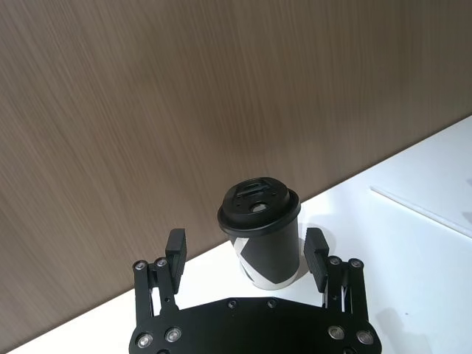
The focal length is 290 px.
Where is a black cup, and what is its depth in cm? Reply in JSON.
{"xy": [258, 213], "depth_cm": 28.1}
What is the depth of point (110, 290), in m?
0.382
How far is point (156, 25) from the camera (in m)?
0.313
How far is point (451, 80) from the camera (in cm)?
54.1
